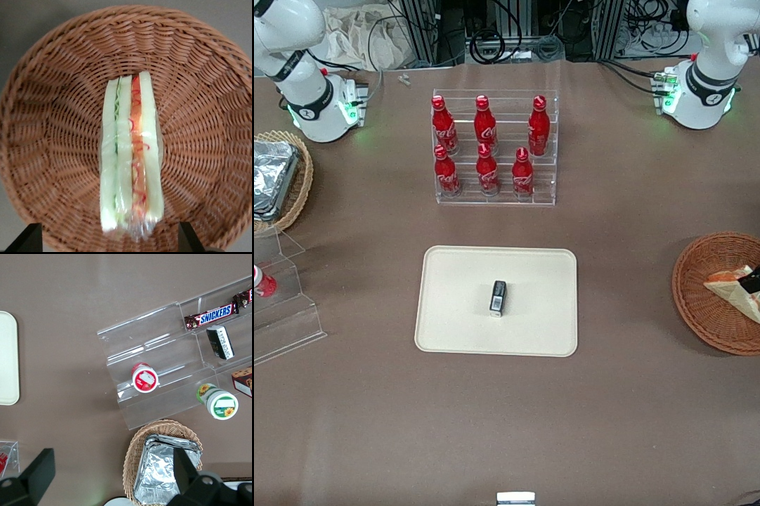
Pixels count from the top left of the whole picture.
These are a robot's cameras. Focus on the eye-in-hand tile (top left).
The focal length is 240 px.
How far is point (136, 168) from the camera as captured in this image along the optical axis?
0.19 meters

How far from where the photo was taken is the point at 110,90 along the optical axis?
0.25 meters

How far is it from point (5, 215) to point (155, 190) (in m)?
0.26

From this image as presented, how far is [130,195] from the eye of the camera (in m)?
0.18

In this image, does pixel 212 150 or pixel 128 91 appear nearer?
pixel 128 91

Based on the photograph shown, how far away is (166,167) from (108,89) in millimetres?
118

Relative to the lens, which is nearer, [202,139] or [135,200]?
[135,200]

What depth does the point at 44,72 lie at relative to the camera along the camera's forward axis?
250 mm

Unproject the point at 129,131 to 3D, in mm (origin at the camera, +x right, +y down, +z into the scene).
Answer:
(3, 5, 207)

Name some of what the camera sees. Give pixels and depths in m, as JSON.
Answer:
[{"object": "basket", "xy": [221, 138], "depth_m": 0.270}, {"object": "sandwich", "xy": [132, 155], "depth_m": 0.193}]

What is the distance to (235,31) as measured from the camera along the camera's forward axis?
0.26 meters

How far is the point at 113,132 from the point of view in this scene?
0.21 m

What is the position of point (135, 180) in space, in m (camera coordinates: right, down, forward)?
(0.008, 0.043, 0.182)

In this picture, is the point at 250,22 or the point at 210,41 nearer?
the point at 210,41

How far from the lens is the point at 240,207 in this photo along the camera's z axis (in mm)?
251

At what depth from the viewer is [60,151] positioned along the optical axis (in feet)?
0.96

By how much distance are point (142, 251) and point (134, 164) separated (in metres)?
0.16

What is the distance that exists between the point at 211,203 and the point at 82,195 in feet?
0.53
